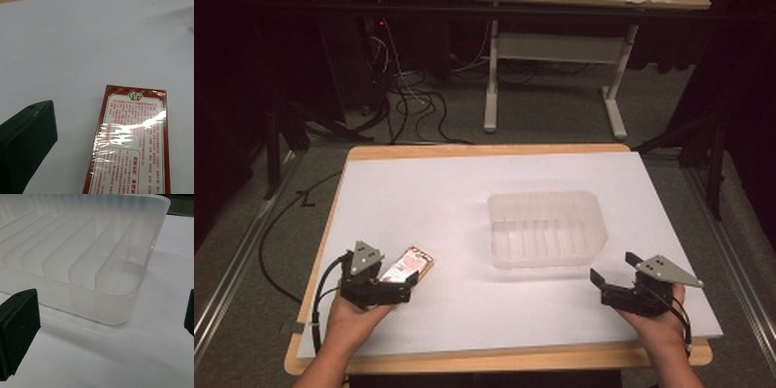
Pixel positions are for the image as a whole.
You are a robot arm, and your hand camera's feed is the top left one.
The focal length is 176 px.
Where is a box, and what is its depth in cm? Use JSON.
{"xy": [130, 141], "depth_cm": 13.9}
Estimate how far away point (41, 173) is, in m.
0.147
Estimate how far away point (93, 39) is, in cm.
26.1
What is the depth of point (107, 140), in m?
0.139
